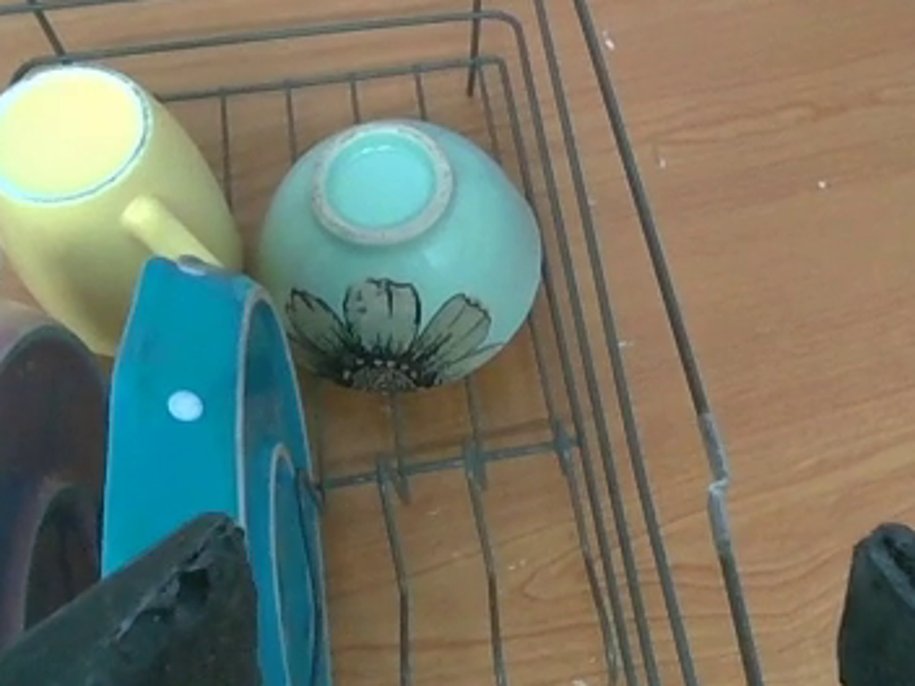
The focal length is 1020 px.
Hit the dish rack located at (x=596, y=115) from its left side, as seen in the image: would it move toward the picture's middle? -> no
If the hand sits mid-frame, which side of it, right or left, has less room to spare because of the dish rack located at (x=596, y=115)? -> right
